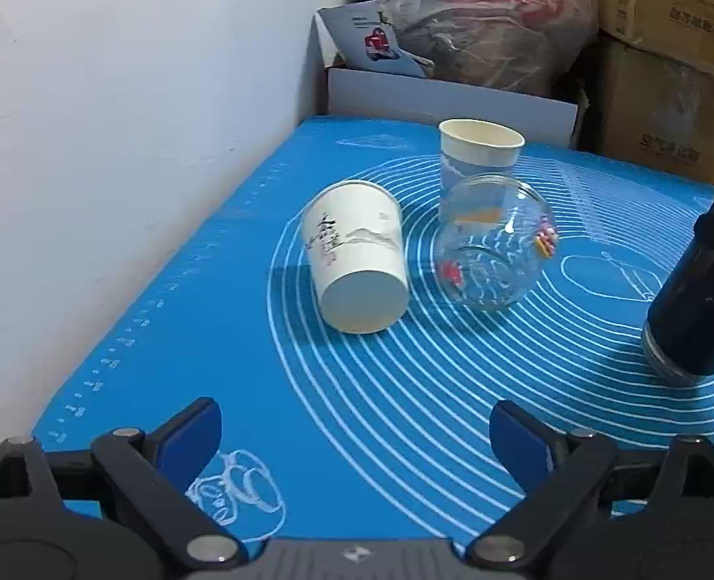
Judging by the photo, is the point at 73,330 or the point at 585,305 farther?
the point at 585,305

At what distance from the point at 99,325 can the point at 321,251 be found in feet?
0.53

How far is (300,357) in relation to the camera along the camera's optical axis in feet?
0.90

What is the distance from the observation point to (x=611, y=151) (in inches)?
27.08

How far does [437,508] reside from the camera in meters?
0.20

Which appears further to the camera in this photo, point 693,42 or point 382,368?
point 693,42

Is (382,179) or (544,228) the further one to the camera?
(382,179)

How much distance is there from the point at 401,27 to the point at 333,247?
54.3 cm

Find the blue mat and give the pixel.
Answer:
(356, 419)

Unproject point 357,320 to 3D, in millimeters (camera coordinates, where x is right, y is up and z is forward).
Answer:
(0, -18, 286)

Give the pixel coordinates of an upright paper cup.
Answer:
(478, 156)

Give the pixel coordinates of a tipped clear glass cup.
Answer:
(494, 249)

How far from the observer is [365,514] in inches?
7.80

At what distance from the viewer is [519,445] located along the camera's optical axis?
119mm

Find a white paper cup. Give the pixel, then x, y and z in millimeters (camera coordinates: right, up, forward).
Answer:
[356,269], at (0, 11, 268)

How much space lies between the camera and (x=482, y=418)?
245 millimetres

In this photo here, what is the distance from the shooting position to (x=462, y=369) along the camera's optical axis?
0.28m

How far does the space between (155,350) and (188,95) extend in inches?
8.58

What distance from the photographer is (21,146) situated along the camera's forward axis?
20.6 cm

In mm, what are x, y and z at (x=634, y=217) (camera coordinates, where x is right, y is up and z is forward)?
(304, 80, 472)

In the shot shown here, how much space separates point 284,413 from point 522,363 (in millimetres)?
144
